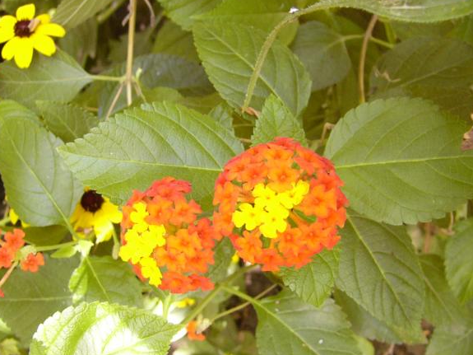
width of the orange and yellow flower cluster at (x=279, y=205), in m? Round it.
Around 0.04 m
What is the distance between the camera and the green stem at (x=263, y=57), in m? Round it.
Around 0.31 m
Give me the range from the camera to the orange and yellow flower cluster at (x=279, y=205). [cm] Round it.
Around 30 cm
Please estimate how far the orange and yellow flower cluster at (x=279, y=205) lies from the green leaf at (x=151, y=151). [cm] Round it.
Around 6 cm
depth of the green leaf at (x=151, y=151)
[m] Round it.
Around 0.33 m
